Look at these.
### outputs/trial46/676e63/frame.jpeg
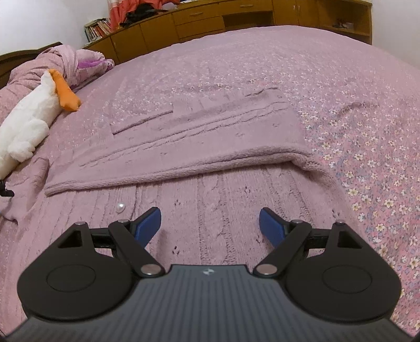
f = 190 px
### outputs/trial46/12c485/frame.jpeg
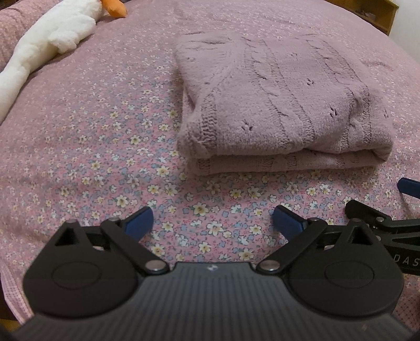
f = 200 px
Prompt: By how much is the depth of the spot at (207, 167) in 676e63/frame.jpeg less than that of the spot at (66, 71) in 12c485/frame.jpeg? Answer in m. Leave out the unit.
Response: 0.095

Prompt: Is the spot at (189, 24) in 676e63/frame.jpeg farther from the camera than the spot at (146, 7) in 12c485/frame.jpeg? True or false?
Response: true

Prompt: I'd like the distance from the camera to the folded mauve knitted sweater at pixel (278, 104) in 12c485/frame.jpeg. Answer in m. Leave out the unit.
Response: 0.132

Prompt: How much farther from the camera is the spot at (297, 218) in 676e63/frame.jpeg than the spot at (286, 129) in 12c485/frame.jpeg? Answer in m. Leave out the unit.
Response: 0.025

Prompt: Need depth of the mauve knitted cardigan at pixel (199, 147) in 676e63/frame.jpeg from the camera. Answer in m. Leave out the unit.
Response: 0.235

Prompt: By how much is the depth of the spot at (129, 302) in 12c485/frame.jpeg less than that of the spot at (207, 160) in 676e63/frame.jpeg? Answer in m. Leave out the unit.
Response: 0.168

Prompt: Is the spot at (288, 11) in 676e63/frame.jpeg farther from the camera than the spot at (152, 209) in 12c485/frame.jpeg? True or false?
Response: true

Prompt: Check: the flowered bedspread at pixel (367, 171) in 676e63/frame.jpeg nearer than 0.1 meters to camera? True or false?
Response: false

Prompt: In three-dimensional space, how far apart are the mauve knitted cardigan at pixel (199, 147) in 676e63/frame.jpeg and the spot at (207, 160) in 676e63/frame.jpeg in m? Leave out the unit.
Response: 0.032

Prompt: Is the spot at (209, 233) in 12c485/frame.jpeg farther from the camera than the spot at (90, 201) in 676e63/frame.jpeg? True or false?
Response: false

